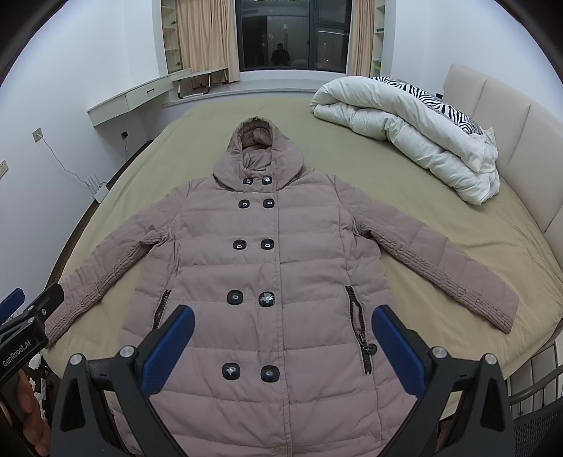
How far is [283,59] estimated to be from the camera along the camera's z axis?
2296 millimetres

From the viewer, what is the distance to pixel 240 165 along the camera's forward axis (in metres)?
0.560

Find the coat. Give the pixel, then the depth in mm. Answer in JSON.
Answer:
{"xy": [267, 274], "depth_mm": 362}

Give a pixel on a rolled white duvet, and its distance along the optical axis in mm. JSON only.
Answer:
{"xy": [408, 140], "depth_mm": 692}

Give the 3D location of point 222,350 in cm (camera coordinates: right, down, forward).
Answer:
(-8.7, 15.8, 27.7)

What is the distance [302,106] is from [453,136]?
951 mm

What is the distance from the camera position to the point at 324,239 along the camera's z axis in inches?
16.15

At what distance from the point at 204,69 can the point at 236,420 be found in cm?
337.4

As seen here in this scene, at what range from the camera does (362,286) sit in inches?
13.60

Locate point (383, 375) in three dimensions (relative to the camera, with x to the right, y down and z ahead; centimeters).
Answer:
(14.8, 19.5, 24.3)

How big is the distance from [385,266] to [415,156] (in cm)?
60.9

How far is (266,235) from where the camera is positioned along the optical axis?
0.427m

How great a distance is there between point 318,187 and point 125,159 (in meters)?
2.470

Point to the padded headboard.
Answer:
(499,116)

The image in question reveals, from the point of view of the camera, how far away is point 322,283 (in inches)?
13.80

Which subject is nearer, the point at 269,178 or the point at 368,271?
the point at 368,271

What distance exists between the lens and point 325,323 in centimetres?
30.6

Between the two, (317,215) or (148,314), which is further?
(317,215)

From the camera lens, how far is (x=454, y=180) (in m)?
0.581

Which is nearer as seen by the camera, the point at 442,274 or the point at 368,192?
the point at 442,274
